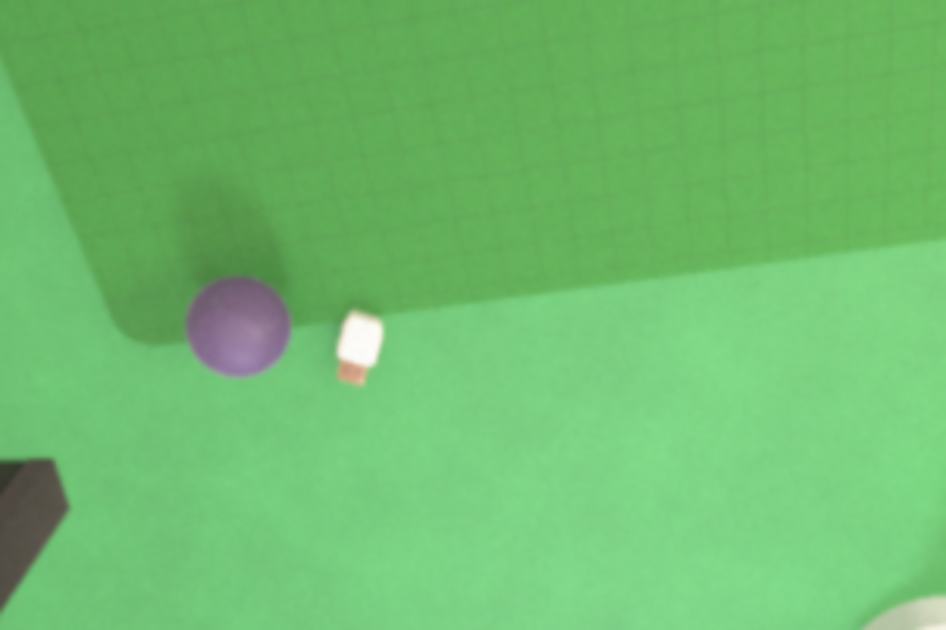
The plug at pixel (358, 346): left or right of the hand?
Left, that's it.

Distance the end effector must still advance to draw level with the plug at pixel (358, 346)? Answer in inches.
Around 11.3 in to go.

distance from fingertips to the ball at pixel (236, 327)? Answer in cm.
Around 30.4 cm to the ball at pixel (236, 327).

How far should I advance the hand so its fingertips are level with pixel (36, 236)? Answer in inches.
Something like 12.0 in.

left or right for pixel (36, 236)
Left, I think.

